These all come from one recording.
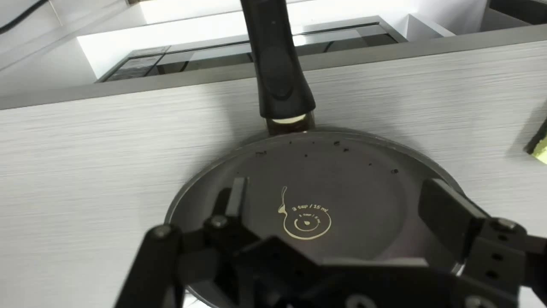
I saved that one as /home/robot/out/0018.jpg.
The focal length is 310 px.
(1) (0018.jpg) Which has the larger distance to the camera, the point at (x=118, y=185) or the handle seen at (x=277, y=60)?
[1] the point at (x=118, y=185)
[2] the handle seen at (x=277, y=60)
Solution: [1]
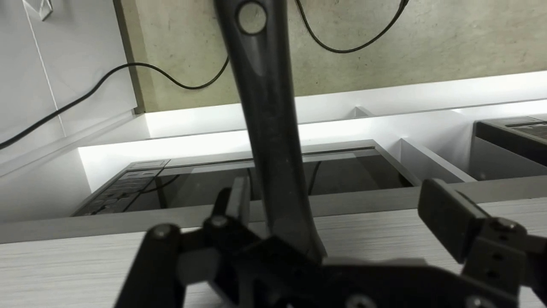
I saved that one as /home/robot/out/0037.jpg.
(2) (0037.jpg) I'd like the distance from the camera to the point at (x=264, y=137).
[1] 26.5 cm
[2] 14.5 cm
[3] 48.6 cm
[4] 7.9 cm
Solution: [2]
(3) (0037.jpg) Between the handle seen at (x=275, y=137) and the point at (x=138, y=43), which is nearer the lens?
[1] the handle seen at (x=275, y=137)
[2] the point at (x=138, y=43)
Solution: [1]
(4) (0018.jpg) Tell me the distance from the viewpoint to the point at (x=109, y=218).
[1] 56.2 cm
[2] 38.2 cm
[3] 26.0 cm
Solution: [2]
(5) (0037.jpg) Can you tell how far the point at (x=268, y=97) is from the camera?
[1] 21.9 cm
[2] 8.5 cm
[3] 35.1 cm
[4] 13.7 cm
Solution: [4]
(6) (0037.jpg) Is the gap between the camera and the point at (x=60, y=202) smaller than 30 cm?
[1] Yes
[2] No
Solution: [2]
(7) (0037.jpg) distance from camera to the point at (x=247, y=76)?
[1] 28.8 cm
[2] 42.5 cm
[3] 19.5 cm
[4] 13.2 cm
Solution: [4]
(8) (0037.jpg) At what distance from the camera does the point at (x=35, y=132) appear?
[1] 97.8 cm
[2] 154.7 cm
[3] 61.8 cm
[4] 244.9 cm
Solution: [3]
